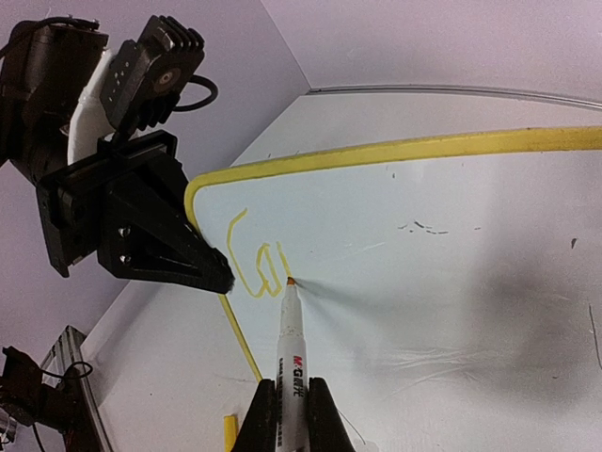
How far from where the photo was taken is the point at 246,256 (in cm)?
15.1

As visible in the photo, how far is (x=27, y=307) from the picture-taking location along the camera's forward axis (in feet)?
1.470

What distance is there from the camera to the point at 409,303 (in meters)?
0.115

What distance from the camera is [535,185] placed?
0.072m

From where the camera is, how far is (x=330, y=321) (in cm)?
14.2

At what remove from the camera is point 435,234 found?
96 mm

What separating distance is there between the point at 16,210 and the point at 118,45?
335 mm

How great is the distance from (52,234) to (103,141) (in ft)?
0.193

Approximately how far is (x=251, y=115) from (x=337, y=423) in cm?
68.3

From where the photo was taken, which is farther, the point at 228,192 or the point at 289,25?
the point at 289,25

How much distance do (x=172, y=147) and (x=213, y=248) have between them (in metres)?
0.082

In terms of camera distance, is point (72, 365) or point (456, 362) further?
point (72, 365)

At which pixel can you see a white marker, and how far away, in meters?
(293,350), 0.098 meters

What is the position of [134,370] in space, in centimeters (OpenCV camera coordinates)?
(-22.6, 20.3, 39.2)

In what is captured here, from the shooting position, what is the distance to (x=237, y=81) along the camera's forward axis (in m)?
0.629

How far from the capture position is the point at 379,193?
0.101 meters

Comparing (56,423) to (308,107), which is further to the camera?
(308,107)

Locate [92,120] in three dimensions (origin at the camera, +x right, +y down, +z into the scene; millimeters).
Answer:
(-105, -56, 140)
